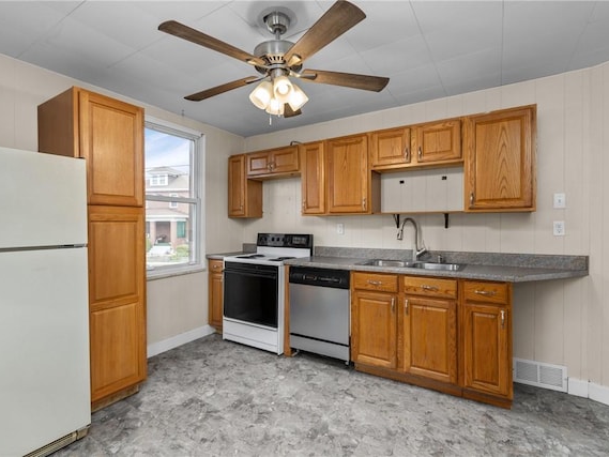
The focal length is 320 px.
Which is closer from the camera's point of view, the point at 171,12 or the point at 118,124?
the point at 171,12

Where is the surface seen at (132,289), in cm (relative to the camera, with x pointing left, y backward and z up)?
(129, -238, -46)

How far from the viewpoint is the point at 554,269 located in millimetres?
2578

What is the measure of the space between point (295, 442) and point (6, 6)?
298 cm

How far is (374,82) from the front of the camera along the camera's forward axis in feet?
6.11

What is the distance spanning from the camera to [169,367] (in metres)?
2.93

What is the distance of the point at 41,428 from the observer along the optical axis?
5.78ft

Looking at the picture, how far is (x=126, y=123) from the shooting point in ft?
7.75

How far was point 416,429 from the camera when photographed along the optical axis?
6.80 ft

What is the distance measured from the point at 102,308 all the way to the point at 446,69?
3.08 m

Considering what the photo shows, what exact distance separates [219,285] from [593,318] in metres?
3.39

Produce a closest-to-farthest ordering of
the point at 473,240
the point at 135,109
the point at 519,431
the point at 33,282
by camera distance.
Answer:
1. the point at 33,282
2. the point at 519,431
3. the point at 135,109
4. the point at 473,240

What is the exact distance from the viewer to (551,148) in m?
2.63

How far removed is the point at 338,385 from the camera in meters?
2.63

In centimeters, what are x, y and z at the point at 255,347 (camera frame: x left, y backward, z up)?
(52, -336, -124)

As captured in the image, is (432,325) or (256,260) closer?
(432,325)

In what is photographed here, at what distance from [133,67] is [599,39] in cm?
321

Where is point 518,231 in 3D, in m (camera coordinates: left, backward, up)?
(-1.78, -2.74, -0.03)

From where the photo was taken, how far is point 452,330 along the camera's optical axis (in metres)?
2.43

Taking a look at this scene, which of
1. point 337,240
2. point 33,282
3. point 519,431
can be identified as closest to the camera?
point 33,282

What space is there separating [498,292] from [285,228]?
7.82 ft

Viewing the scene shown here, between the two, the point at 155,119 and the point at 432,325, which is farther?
the point at 155,119

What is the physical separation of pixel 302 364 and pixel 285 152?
2212 mm
